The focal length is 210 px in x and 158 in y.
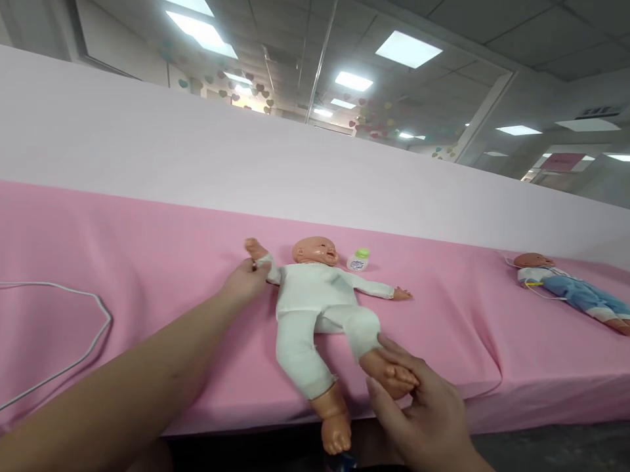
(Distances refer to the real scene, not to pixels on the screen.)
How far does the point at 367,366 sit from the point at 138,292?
0.441 meters

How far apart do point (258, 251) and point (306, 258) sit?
0.125 meters

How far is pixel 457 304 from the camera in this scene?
54.7cm

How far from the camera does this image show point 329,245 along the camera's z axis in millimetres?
545

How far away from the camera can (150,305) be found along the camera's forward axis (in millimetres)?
395

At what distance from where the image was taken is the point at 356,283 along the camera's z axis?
502mm

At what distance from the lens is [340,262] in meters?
0.643

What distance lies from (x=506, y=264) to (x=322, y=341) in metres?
1.107

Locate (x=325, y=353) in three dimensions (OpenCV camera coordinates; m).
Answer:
(0.018, 0.270, 0.363)

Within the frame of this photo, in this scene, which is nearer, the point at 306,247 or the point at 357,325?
the point at 357,325

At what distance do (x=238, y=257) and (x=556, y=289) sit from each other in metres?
1.197

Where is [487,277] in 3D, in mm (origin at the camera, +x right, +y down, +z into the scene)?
(663, 213, 766)

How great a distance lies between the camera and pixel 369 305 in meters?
0.493

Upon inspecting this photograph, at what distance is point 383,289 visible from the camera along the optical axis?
1.657 ft

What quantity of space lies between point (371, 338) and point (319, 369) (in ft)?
0.296

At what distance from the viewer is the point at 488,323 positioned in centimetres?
50.0

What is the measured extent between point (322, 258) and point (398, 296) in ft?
0.767

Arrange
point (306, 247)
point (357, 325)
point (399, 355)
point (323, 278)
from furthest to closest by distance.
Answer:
point (306, 247), point (323, 278), point (357, 325), point (399, 355)

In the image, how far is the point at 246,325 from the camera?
1.194ft

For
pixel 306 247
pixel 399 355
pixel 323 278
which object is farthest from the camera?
pixel 306 247

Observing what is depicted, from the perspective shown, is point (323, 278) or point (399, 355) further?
point (323, 278)

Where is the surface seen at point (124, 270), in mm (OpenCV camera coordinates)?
(-414, 101, 483)
